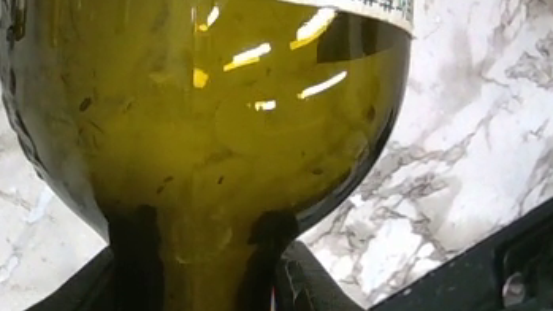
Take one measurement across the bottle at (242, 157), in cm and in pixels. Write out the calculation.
Actual span ≈ 6.1 cm
Edges: (30, 157), (376, 157)
Apparent span = 376 - 30 = 346 px
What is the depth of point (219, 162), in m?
0.108
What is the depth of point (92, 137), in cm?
11.0
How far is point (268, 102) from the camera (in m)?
0.107
